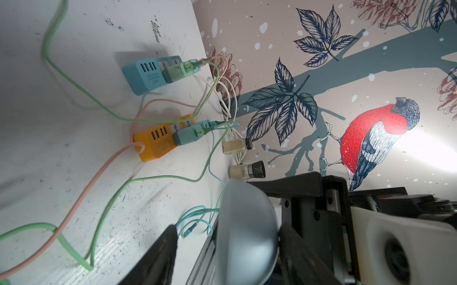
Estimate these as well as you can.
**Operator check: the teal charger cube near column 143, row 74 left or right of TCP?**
left

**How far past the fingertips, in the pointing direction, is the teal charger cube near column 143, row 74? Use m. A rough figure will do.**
0.23

